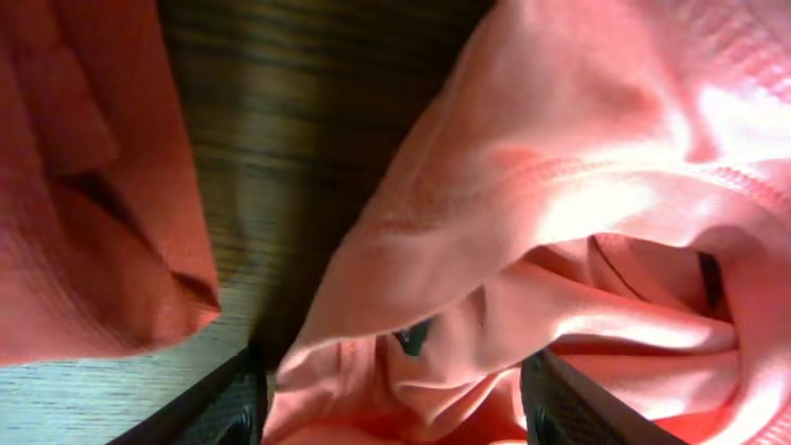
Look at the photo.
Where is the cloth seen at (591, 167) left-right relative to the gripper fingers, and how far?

Looks like 3.2 cm to the right.

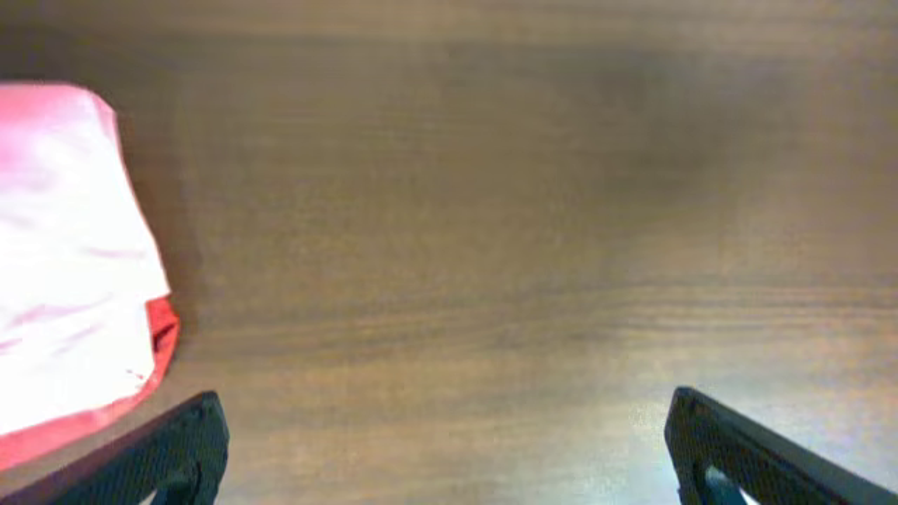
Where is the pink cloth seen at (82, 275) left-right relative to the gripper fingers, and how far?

Looks like 23.5 cm to the left.

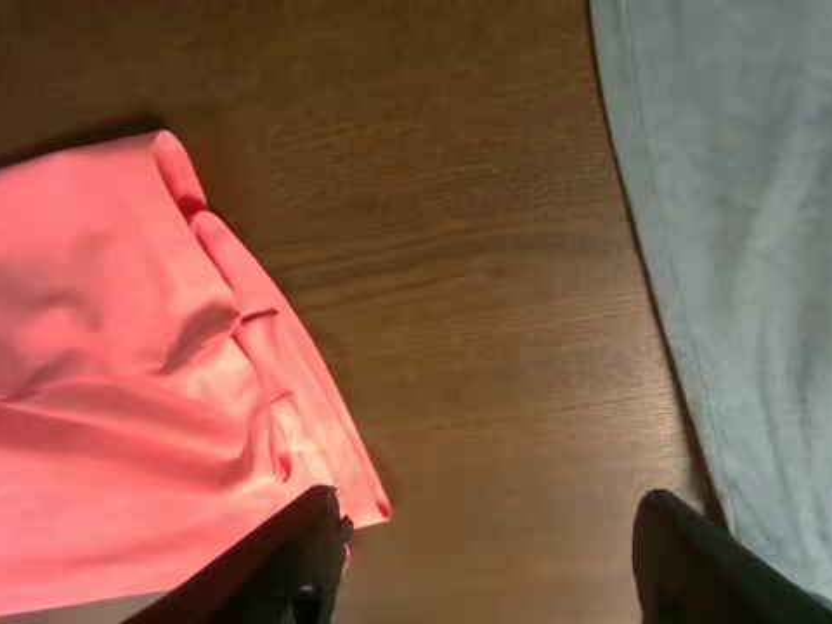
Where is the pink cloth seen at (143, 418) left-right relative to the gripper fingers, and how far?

Looks like 14.9 cm to the left.

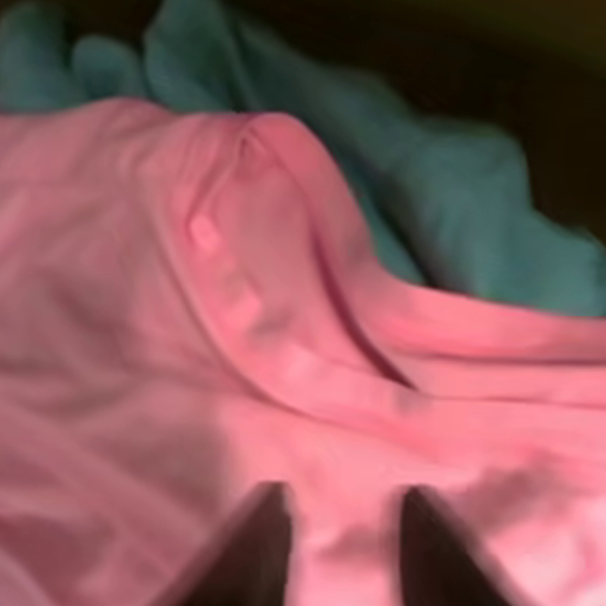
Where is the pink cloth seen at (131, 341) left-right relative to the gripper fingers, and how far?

Looks like 9.6 cm to the left.

